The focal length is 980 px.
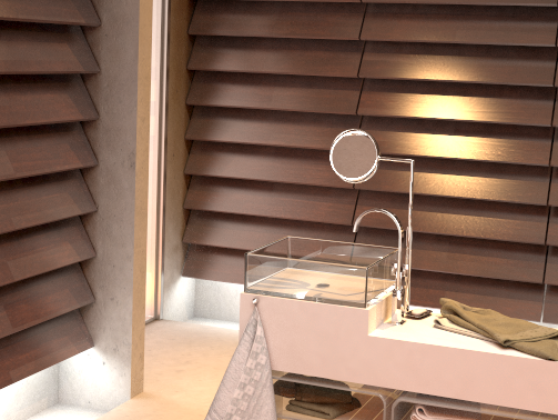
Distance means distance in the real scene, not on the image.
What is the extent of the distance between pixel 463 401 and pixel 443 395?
0.24ft

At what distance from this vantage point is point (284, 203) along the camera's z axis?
17.1 feet

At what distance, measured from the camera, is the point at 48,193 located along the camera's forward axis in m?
3.89

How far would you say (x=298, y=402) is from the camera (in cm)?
317

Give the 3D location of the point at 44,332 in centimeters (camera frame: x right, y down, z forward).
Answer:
(-91, 47, 399)

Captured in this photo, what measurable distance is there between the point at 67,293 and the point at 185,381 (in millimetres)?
700

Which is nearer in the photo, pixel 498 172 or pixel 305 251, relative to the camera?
pixel 305 251

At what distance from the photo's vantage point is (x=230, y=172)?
17.4 feet

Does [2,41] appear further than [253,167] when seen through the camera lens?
No

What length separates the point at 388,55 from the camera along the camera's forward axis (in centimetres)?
491

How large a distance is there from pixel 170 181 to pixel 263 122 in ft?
1.92

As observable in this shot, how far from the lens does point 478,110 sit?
4.72 m

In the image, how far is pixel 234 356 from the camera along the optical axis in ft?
10.2

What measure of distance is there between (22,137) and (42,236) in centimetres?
41

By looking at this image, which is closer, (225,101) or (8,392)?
(8,392)

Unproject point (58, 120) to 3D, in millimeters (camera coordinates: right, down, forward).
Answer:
(-840, -343, 3805)

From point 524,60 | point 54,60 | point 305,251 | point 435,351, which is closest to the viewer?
point 435,351

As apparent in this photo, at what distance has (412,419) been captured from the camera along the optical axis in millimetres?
2957

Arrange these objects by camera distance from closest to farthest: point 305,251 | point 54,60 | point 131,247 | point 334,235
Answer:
point 305,251 → point 54,60 → point 131,247 → point 334,235

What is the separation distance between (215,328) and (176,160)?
0.91m

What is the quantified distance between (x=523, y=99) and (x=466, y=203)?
0.59m

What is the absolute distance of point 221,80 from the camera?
5.32 m

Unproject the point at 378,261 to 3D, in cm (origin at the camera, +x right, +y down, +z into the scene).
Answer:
(31, 16, 305)
